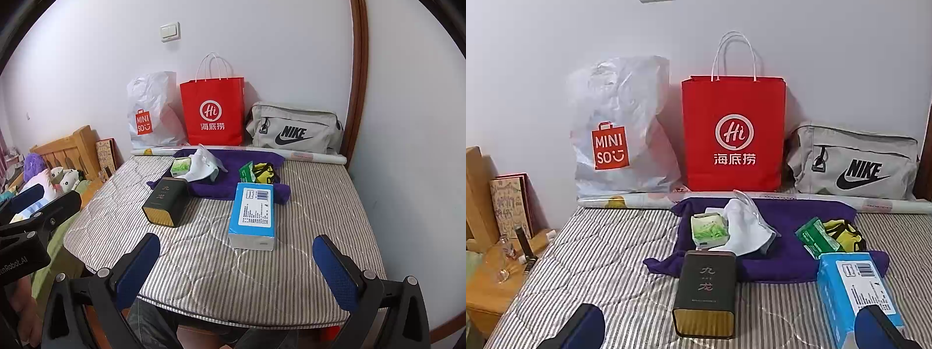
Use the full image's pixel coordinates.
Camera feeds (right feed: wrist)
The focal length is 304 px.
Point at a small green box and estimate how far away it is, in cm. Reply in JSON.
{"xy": [709, 230], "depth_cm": 51.5}
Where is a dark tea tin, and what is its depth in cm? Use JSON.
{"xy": [706, 295], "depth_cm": 38.4}
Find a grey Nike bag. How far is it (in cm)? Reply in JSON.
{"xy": [856, 167], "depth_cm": 66.8}
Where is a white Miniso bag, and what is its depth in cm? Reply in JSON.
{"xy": [622, 135], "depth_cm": 59.7}
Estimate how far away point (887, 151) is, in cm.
66.8
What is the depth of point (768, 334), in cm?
40.6
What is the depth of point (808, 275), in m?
0.489
